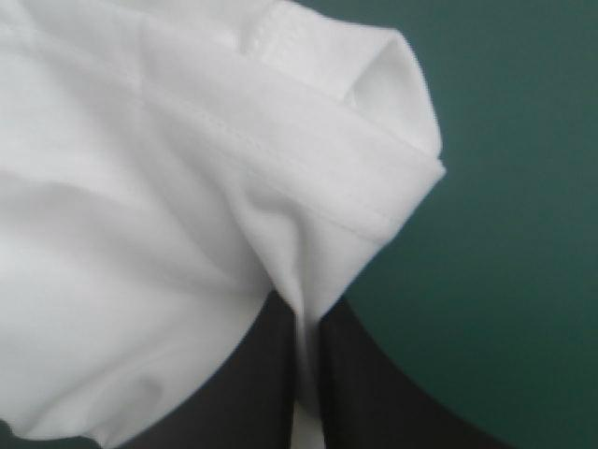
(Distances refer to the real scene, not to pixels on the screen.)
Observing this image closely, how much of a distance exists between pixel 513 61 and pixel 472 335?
106 millimetres

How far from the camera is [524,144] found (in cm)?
17.4

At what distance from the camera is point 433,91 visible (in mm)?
171

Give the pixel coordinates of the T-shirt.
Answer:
[139,235]

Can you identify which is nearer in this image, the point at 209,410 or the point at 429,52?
the point at 209,410

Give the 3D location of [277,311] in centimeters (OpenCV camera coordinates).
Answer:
(-0.5, 2.4, 10.4)

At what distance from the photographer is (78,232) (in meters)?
0.143

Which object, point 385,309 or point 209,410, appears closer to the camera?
point 209,410

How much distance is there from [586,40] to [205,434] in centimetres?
18.0

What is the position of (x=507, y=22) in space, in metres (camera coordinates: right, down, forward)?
(0.075, -0.064, 0.167)

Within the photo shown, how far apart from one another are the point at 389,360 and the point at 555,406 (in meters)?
0.148

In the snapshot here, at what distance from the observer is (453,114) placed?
172 millimetres

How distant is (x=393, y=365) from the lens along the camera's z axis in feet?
0.275

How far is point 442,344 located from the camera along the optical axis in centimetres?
18.7

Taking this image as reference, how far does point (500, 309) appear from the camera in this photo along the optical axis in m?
0.184

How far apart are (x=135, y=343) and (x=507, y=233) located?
14.0cm

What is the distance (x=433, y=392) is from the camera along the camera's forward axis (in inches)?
7.45

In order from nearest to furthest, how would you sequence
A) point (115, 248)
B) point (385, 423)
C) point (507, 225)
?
1. point (385, 423)
2. point (115, 248)
3. point (507, 225)
